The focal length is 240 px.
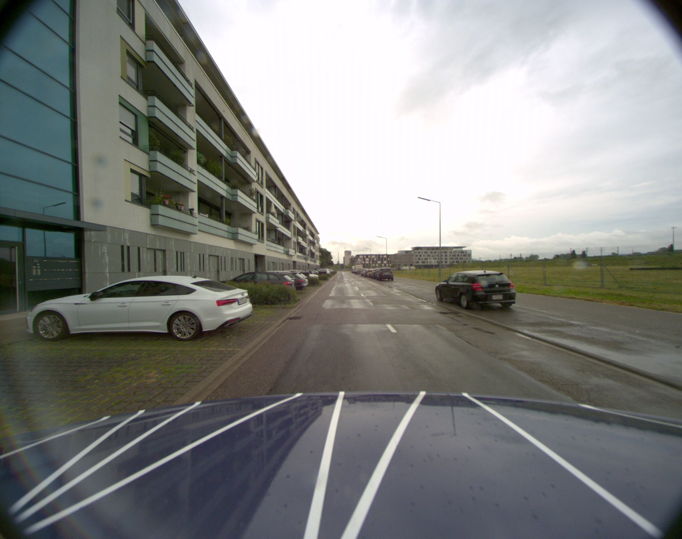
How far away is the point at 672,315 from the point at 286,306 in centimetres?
1273

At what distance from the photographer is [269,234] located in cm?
3794

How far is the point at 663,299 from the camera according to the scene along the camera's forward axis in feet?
32.3

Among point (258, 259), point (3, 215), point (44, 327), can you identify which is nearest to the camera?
point (44, 327)

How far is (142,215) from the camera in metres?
12.0

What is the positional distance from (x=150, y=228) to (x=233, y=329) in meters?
10.8

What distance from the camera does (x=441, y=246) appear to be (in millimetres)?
24986

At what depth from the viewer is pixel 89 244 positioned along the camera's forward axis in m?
9.51

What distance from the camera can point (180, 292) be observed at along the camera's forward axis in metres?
5.37

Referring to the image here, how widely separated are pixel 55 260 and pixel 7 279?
1.31 meters

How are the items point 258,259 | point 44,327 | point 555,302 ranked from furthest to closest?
point 258,259
point 555,302
point 44,327

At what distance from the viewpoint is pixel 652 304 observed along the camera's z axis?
8904 millimetres

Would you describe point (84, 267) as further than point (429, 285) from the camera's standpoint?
No

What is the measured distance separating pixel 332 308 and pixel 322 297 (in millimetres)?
4187

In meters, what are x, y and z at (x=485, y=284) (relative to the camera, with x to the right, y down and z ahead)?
(5.34, 0.46, 8.94)

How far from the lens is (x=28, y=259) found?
7.86 metres

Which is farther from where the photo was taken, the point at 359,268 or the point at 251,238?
the point at 359,268

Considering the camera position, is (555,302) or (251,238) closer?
(555,302)

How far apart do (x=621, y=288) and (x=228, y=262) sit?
27.3m

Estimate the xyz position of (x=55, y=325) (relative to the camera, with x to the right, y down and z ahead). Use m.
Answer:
(-6.09, 1.13, 5.08)

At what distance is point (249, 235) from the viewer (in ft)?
81.3

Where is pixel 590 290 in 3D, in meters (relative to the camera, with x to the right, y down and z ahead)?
(15.04, 1.08, 14.52)

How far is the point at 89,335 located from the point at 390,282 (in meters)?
25.4
